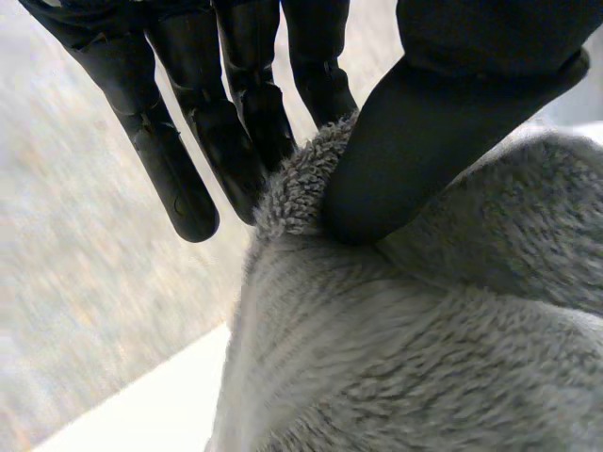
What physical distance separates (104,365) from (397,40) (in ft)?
2.775

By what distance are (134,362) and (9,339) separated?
18.3 centimetres

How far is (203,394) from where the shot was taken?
1.644ft

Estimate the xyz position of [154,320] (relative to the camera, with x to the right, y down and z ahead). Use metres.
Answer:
(-0.255, 0.157, 0.633)

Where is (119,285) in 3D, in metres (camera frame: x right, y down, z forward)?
(-0.304, 0.094, 0.611)

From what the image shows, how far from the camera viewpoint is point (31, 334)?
0.570 m

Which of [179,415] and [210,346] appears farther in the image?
[210,346]

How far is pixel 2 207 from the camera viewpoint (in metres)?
0.550

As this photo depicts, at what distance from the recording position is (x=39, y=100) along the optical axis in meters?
0.560

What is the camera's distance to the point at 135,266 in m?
0.619

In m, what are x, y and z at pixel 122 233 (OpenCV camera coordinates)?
(-0.299, 0.007, 0.610)

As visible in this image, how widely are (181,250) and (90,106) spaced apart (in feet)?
0.894

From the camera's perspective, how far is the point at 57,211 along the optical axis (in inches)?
22.64

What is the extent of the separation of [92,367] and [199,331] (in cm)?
17.5

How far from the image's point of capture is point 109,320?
60.8 cm

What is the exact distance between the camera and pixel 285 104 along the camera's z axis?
2.302ft

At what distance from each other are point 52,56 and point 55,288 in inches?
14.22

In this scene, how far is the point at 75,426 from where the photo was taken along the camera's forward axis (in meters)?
0.585

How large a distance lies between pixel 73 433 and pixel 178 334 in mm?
206

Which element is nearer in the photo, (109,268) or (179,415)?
(179,415)
